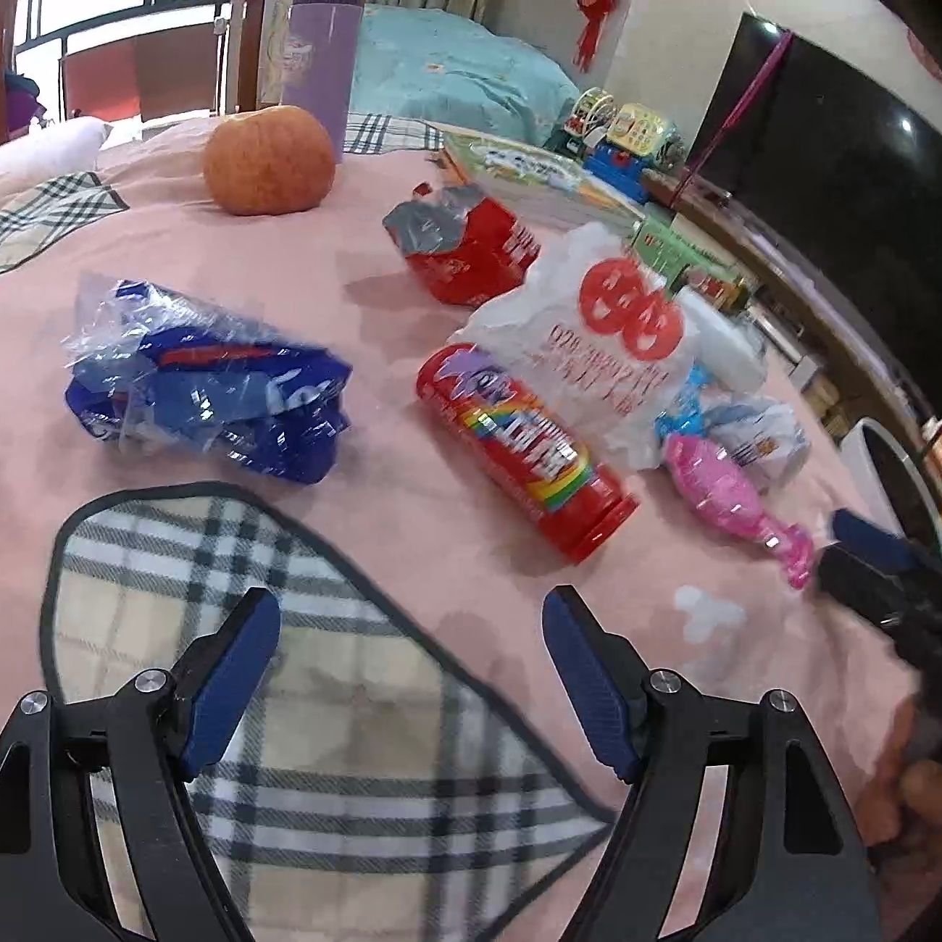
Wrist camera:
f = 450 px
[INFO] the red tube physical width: 2.8 cm
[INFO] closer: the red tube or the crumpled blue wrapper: The crumpled blue wrapper
